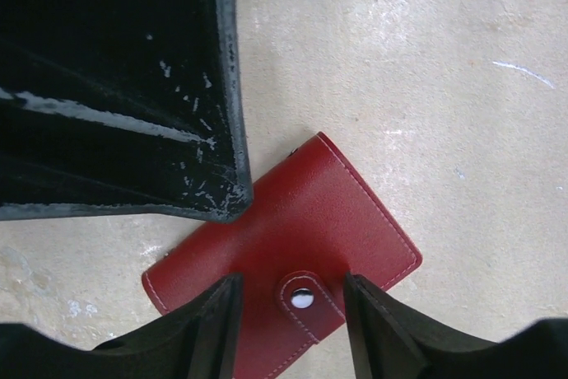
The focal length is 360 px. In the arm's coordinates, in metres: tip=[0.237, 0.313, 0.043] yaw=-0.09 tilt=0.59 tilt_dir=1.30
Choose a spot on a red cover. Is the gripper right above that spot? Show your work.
Red cover: at (317, 230)
Where the gripper would land: (291, 284)
Gap right in the image ≈ 0.011 m
Gap up in the image ≈ 0.023 m
Image right, in the arm's axes = (cos(yaw), sin(yaw)) = (cos(-0.09), sin(-0.09)) = (0.996, -0.090)
Image up, in the arm's axes = (-sin(yaw), cos(yaw)) = (0.090, 0.996)
Move = gap right × image right + gap up × image up = 0.011 × (0.996, -0.090) + 0.023 × (0.090, 0.996) = (0.013, 0.022) m
Target = tip + move = (0.237, 0.313) + (0.013, 0.022) = (0.250, 0.335) m
Distance to move = √(0.013² + 0.022²) = 0.026 m
Lined up (within 0.02 m)? 0.026 ≥ 0.02, so no
